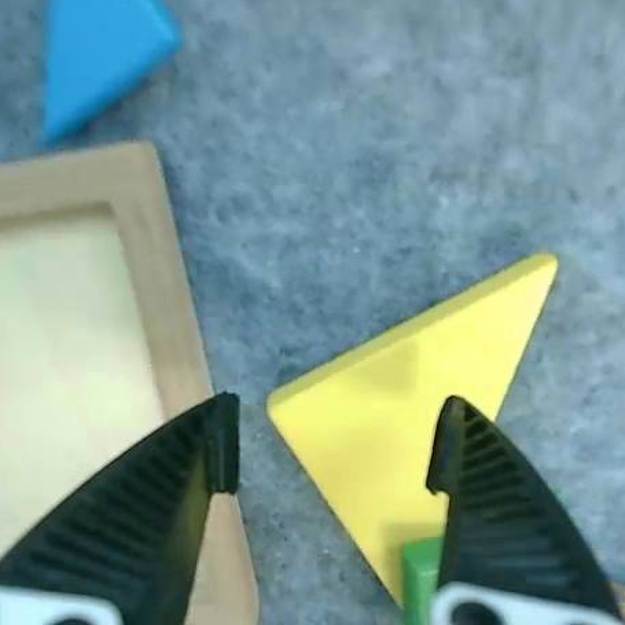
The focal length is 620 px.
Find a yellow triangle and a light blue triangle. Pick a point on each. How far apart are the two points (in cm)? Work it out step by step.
Yellow triangle: at (355, 419), depth ≈ 13.6 cm
Light blue triangle: at (114, 30), depth ≈ 11.3 cm
Offset across the image ≈ 8.9 cm
Depth offset = 13.6 - 11.3 = 2.3 cm
Total distance = √(offset across the image² + depth offset²) = √(8.9² + 2.3²) = 9.2 cm
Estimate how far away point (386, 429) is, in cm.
13.7
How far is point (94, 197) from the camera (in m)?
0.124
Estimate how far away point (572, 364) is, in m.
0.137
